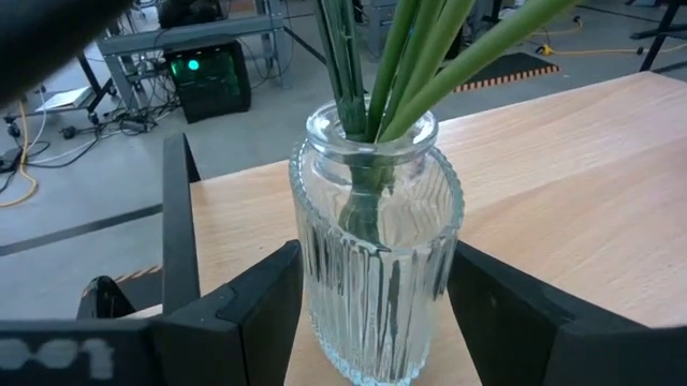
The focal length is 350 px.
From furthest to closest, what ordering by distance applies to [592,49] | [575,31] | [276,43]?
[575,31] → [592,49] → [276,43]

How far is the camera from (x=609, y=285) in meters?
0.144

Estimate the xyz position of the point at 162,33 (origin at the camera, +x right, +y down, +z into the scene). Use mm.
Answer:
(-1224, -1088, 2303)

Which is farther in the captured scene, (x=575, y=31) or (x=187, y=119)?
(x=575, y=31)

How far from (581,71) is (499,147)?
3.448m

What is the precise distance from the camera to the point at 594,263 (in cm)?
15.3

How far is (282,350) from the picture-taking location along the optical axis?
0.274 feet

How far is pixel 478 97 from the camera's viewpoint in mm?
2622

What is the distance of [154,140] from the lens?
7.748 ft

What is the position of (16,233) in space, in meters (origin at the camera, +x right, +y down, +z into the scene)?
(-1.642, 0.185, 1.717)

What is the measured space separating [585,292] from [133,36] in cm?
281.6

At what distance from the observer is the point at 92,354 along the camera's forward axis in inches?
1.38

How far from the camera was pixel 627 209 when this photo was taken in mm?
179

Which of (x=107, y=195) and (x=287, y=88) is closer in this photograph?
(x=107, y=195)

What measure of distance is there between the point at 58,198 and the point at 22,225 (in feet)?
0.702

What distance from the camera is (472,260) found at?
88mm

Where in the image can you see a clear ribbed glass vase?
(374,257)

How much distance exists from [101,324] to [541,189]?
209 mm
